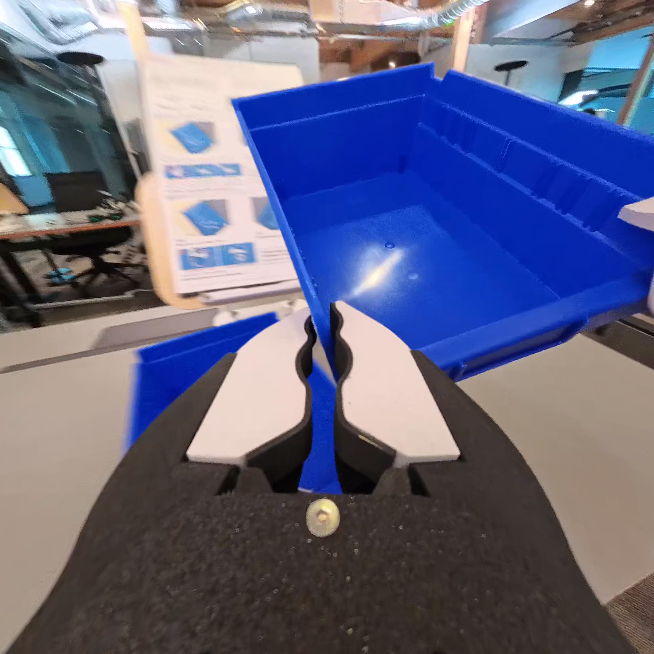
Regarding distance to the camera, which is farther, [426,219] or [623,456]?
[623,456]

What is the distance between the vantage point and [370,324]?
0.108 meters

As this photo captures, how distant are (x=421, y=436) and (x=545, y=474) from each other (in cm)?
37.4

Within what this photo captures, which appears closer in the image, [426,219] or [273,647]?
[273,647]

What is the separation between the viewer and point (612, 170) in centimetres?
16.9

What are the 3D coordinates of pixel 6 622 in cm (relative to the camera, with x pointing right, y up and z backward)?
(-27.5, -25.4, -23.5)

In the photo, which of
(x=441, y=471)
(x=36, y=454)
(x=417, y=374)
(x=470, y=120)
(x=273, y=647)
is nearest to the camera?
(x=273, y=647)

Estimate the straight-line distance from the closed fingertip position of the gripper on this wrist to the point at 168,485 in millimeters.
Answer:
101

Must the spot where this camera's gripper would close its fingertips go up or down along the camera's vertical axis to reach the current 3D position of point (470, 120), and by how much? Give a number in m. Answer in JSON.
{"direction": "up", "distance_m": 0.178}

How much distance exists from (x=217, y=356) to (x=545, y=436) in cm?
48.5

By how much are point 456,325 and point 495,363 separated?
64mm

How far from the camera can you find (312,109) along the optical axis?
27.4 cm

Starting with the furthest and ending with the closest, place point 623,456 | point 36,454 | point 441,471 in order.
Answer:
point 36,454, point 623,456, point 441,471

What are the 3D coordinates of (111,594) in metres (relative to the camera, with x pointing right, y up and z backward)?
(-0.032, -0.039, -0.040)

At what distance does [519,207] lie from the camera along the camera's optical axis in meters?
0.226

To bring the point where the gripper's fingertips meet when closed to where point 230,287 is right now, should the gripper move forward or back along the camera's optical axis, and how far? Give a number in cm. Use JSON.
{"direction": "forward", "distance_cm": 33.3}

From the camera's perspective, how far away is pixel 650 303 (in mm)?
148

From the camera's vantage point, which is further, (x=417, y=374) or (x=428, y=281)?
(x=428, y=281)

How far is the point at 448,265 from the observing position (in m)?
0.246

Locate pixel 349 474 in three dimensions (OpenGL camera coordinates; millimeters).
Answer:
(25, -160, -298)

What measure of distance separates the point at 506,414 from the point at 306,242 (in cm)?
37.0

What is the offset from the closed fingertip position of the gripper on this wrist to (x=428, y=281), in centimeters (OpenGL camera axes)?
(8.9, 3.0, -9.5)

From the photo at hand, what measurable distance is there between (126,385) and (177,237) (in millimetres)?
270

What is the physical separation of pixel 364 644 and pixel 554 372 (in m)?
0.568

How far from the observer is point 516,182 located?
8.86 inches

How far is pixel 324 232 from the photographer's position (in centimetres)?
28.6

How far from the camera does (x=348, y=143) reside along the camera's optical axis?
0.990ft
